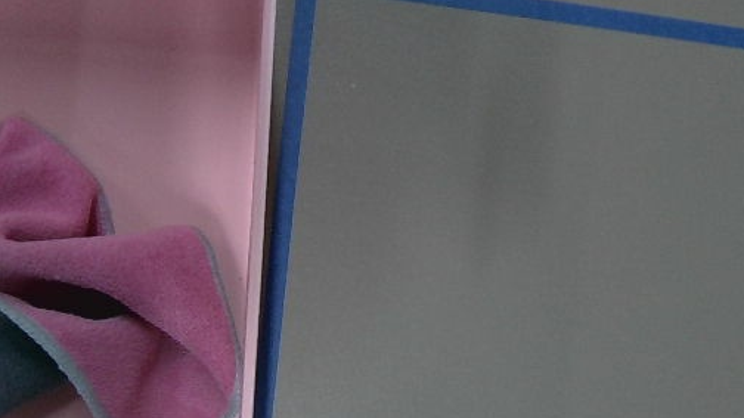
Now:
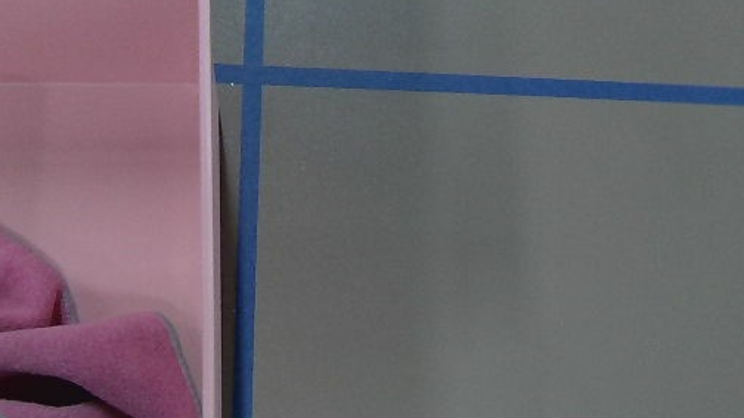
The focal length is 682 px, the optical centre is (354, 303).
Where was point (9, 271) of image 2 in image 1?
[45, 171]
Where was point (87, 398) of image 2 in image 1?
[124, 312]
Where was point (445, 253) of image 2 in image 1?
[493, 189]
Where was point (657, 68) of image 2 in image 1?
[743, 8]
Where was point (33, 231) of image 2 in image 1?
[69, 130]
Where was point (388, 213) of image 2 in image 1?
[439, 142]
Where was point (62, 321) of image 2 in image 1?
[98, 228]
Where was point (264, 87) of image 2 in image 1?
out of view
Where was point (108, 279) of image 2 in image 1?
[145, 188]
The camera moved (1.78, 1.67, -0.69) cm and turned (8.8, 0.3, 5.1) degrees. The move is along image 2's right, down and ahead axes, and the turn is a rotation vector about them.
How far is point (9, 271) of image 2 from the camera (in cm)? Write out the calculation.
Same point in image 1: (45, 171)
Lens distortion: small
Corrected for the turn = (45, 171) rotated by (-8.8, -0.3, -5.1) degrees = (39, 305)
Disparity in y = 305 - 271 = 34 px
Pixels from centre = 305 - 303 = 2 px
Depth = (focal length × move down - pixels from centre × move ahead) / disparity = (682 × 1.67 - 2 × (-0.69)) / 34 = (1138.94 - (-1.38)) / 34 = 1140.32 / 34 = 33.5 cm
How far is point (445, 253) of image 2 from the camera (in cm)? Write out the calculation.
Same point in image 1: (493, 189)
Lens distortion: small
Corrected for the turn = (493, 189) rotated by (-8.8, -0.3, -5.1) degrees = (481, 283)
Disparity in x = 481 - 445 = 36 px
Pixels from centre = 481 - 354 = 127 px
Depth = (focal length × move right - pixels from centre × move ahead) / disparity = (682 × 1.78 - 127 × (-0.69)) / 36 = (1213.96 - (-87.63)) / 36 = 1301.59 / 36 = 36.2 cm
